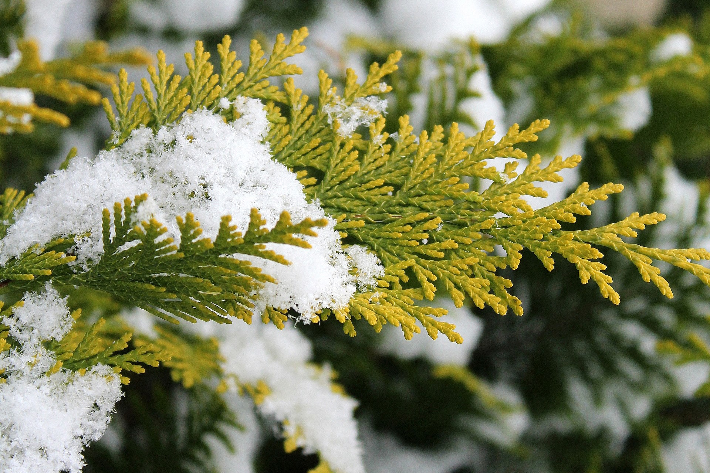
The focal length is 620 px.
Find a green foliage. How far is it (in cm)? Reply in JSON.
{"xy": [185, 265], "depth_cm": 15.4}
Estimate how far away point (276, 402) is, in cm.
20.9
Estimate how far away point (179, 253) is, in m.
0.15
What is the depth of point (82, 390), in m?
0.16
